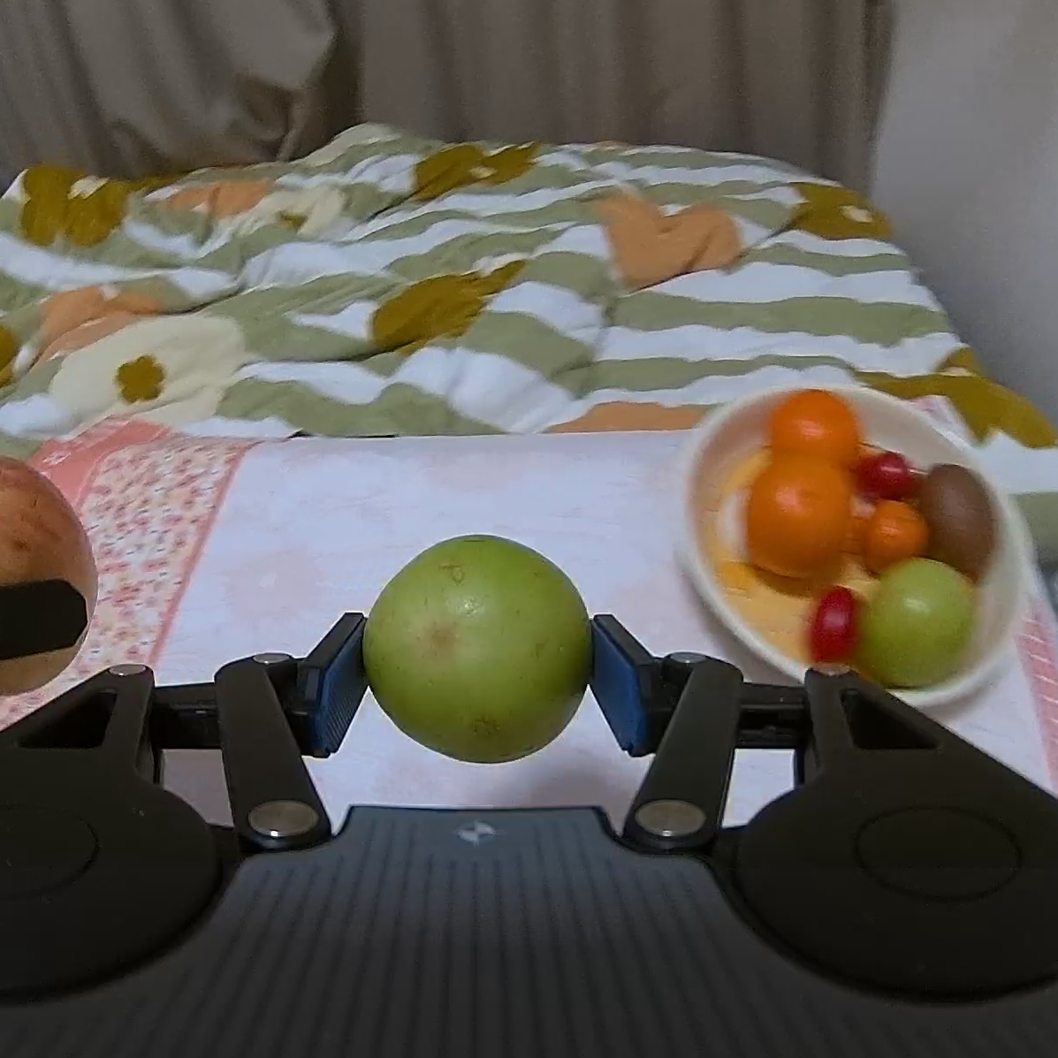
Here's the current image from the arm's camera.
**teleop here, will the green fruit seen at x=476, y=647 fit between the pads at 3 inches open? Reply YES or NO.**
YES

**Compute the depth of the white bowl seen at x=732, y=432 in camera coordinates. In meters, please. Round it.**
0.33 meters

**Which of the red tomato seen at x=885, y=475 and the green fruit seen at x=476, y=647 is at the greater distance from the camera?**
The red tomato

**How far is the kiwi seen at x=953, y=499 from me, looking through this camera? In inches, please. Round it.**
11 inches

